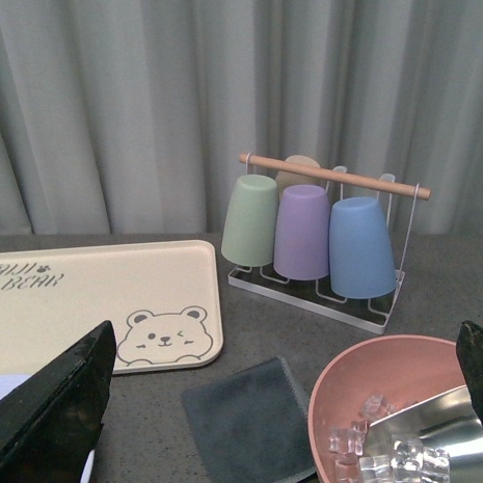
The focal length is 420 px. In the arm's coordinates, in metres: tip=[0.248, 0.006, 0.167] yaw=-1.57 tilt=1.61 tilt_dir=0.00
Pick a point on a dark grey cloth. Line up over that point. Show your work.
Dark grey cloth: pixel (250, 420)
Where the gripper would land: below the picture
Offset right in the picture ≈ -0.011 m
Offset up in the picture ≈ 0.200 m
Picture right, in the arm's axes = (cos(yaw), sin(yaw)) = (cos(-1.57), sin(-1.57)) = (0.001, -1.000)
Picture up, in the arm's axes = (-sin(yaw), cos(yaw)) = (1.000, 0.001)
Move = offset right × picture right + offset up × picture up = -0.011 × (0.001, -1.000) + 0.200 × (1.000, 0.001) = (0.200, 0.011) m
Goal = tip + move = (0.248, 0.006) + (0.200, 0.011) = (0.448, 0.017) m
Length of the move = √(0.200² + 0.011²) = 0.200 m
Already lined up (within 0.02 m)? 0.200 ≥ 0.02, so no
